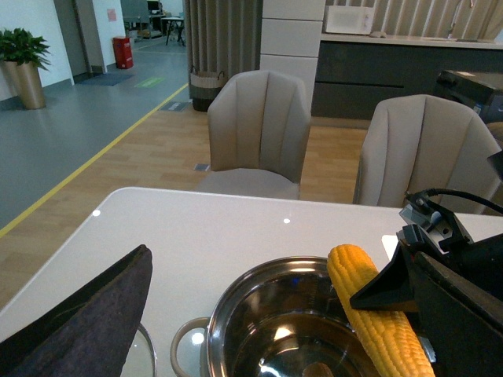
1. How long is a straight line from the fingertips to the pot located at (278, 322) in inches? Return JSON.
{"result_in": 13.4}
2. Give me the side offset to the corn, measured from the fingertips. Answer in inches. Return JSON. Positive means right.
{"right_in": 3.8}
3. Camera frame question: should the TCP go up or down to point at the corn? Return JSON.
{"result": "down"}
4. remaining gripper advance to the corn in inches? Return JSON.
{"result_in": 3.0}
